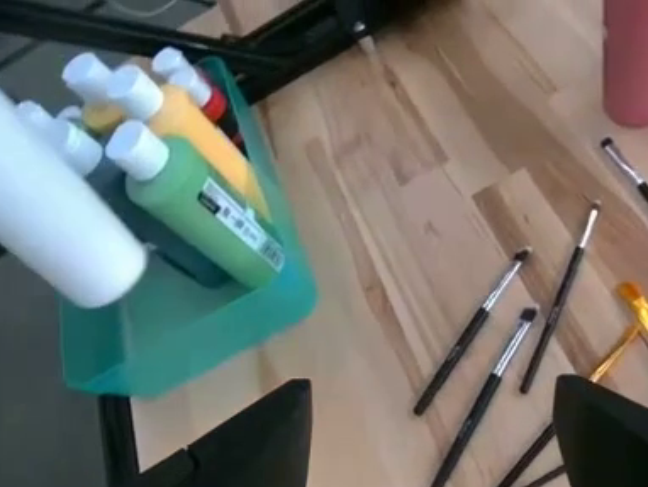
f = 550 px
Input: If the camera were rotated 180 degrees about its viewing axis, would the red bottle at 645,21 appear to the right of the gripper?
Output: No.
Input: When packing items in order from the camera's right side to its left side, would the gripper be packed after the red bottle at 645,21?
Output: Yes.
